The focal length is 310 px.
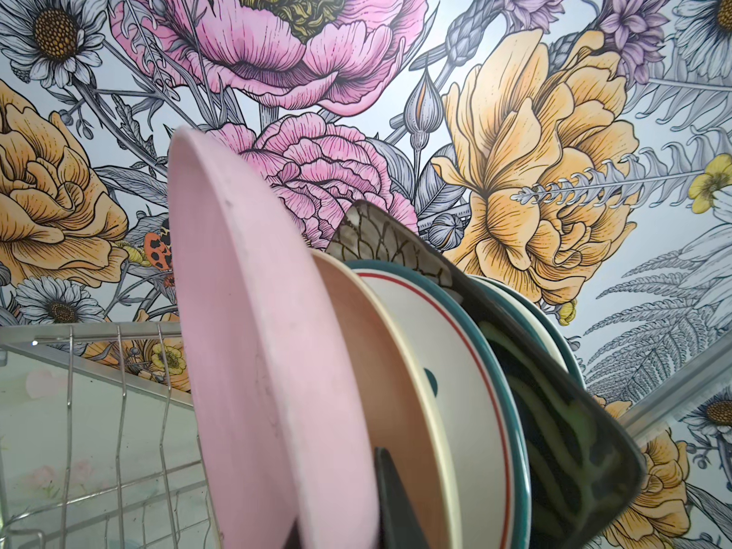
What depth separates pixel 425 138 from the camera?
1.309 feet

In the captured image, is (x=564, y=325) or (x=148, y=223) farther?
(x=564, y=325)

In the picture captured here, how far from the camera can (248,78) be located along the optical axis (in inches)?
14.22

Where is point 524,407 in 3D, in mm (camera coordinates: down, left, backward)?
(55, -69, -134)

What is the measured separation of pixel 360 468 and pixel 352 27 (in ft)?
1.337

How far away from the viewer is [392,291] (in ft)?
0.585

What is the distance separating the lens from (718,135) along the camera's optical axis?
0.415m

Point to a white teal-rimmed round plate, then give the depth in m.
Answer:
(460, 371), 0.148 m

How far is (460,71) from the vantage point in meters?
0.372

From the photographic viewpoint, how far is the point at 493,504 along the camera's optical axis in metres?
0.124

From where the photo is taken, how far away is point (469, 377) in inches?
5.65

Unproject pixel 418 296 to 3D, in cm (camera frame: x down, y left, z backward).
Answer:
(1.2, -2.8, -16.7)

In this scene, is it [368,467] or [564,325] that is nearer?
[368,467]

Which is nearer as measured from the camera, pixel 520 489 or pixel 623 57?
pixel 520 489

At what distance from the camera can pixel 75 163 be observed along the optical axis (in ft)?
1.259

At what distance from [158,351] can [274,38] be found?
47.5cm

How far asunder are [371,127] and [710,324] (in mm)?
640

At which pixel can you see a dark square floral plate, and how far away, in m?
[570,428], 0.119 m

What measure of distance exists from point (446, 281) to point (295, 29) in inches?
13.23
